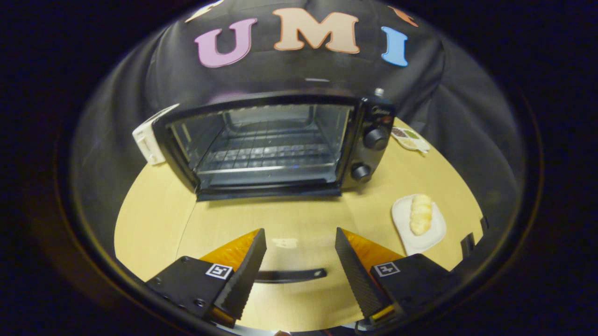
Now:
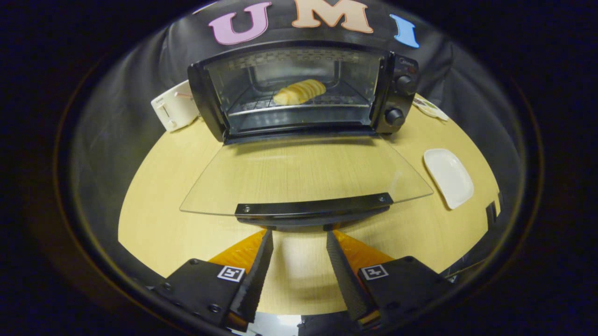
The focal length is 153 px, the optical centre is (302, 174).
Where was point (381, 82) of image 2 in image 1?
[348, 137]
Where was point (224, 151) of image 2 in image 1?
[198, 203]
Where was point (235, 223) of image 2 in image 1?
hidden
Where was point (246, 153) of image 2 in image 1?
[217, 207]
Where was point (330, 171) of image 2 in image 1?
[291, 231]
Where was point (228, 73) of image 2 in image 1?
[196, 124]
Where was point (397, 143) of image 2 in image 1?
[365, 195]
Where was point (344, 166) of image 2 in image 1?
[304, 227]
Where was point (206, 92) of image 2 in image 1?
[174, 152]
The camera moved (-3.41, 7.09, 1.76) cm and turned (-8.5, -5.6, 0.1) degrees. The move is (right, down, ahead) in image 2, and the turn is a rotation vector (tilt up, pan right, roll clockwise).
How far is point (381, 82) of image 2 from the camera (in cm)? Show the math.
Same point in image 1: (348, 137)
Lens distortion: too large to triangulate
Depth by eye: about 16.0 cm
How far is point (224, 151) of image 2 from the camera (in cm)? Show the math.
Same point in image 1: (198, 203)
Lens distortion: too large to triangulate
Depth by eye: about 23.8 cm
